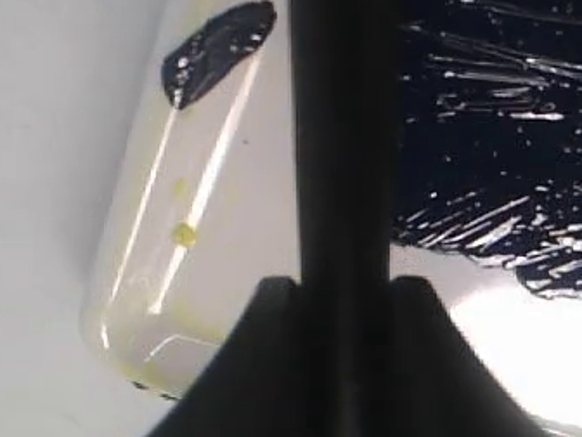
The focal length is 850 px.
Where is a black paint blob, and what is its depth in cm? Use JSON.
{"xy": [236, 33], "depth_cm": 14.7}
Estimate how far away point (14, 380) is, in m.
0.251
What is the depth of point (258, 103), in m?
0.163
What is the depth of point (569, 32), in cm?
14.3
